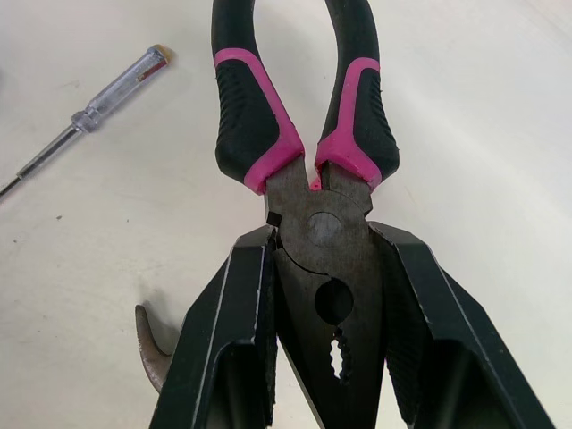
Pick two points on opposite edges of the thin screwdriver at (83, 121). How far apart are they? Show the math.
Actual size ≈ 1.3 cm
Opposite edges: (76, 113), (92, 131)
Size in pixels = √((92 - 76)² + (131 - 113)²) = 24 px
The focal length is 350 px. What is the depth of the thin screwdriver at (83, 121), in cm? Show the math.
Distance = focal length · actual size / size in pixels = 350 · 1.3 / 24 = 19.0 cm
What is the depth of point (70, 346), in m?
0.166
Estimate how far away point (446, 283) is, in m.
0.065
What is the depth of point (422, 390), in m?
0.063
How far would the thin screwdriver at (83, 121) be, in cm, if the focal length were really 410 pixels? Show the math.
Distance = focal length · actual size / size in pixels = 410 · 1.3 / 24 = 22.2 cm
